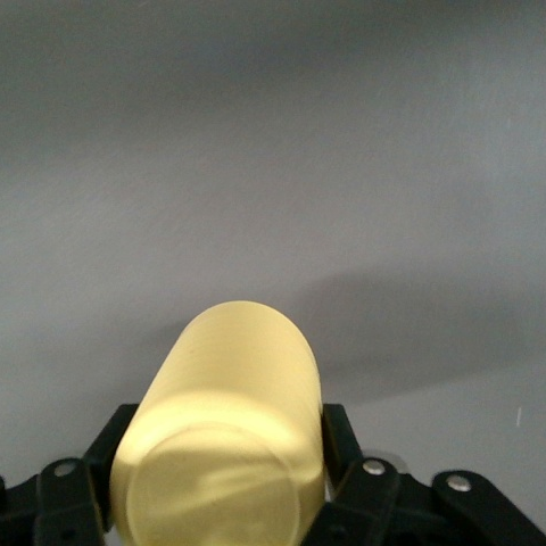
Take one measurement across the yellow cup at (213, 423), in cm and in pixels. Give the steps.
Actual size ~ 5.5 cm
Opposite edges: (131, 423), (320, 423)
Size in pixels = 320 - 131 = 189 px
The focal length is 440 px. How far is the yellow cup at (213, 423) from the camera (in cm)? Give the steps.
Distance = focal length * actual size / size in pixels = 440 * 5.5 / 189 = 12.8 cm
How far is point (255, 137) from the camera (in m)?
0.26
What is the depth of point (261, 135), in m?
0.26
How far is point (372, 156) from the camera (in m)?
0.26
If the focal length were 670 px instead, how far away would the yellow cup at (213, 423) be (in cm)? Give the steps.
Distance = focal length * actual size / size in pixels = 670 * 5.5 / 189 = 19.5 cm
